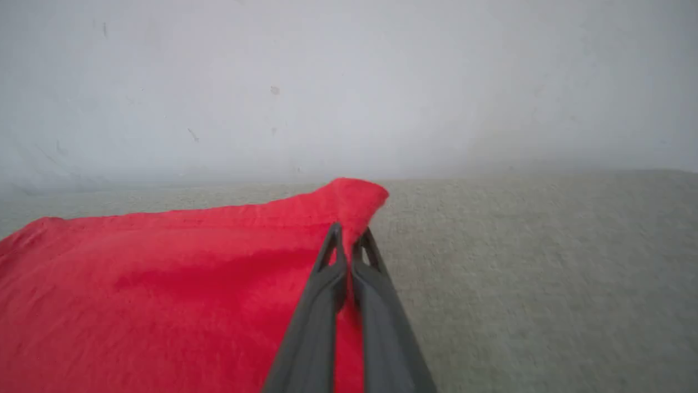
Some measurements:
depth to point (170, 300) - 16.3 cm
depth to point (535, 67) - 25.1 cm
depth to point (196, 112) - 31.4 cm
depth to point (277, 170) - 36.8 cm
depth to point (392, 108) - 29.2 cm
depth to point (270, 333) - 14.1 cm
